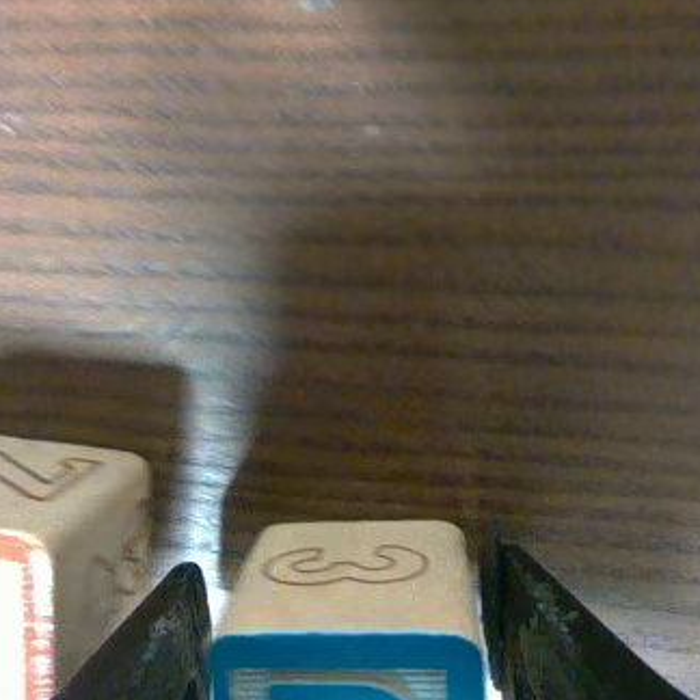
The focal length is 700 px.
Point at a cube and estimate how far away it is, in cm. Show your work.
Pixel: (348, 666)
Opposite edges: (217, 638), (478, 638)
Size in the image = 478 - 217 = 261 px
Actual size ≈ 2.8 cm
Distance from the camera = focal length · actual size / size in the image = 700 · 2.8 / 261 = 7.5 cm
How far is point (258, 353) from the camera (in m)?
0.099
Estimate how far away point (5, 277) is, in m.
0.102
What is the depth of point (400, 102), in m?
0.091
